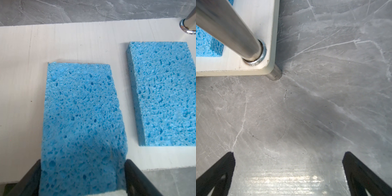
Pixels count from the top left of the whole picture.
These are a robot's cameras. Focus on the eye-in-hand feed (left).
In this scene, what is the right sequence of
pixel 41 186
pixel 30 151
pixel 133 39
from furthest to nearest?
pixel 133 39
pixel 30 151
pixel 41 186

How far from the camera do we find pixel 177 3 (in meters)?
0.331

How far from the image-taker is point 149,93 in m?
0.142

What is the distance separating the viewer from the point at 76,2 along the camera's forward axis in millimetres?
300

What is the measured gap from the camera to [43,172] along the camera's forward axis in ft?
0.265

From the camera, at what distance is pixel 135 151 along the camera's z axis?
0.441 ft

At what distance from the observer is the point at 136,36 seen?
190mm

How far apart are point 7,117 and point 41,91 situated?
0.154 ft

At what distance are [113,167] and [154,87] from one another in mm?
96

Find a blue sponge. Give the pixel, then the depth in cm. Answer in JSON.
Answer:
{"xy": [80, 114], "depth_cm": 10.4}

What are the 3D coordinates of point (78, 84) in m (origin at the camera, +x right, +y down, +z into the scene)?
(-0.020, -0.013, 0.120)

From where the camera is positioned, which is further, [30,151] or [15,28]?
[15,28]

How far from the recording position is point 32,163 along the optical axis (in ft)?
0.385

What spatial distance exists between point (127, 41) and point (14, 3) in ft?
1.005

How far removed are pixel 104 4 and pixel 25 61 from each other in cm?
25.7

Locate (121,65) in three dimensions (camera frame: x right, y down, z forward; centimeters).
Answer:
(3.1, -4.1, 16.9)

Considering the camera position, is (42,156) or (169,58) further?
(169,58)

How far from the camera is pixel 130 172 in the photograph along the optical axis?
85 millimetres
